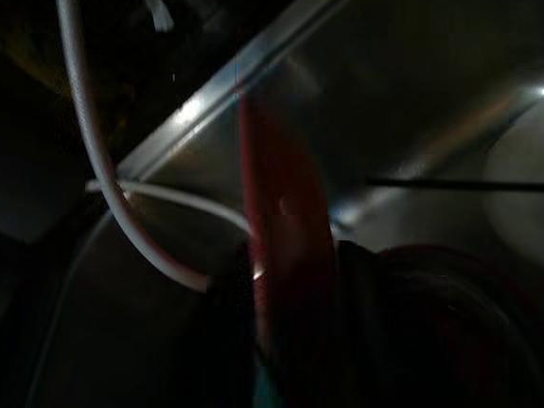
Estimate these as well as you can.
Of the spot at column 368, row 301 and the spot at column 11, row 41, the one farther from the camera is the spot at column 11, row 41.
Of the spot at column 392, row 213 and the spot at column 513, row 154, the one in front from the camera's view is the spot at column 513, row 154.
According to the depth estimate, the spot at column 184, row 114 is 0.319 metres from the camera.
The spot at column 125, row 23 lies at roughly 0.380 metres from the camera.
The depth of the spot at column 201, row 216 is 0.369 metres.
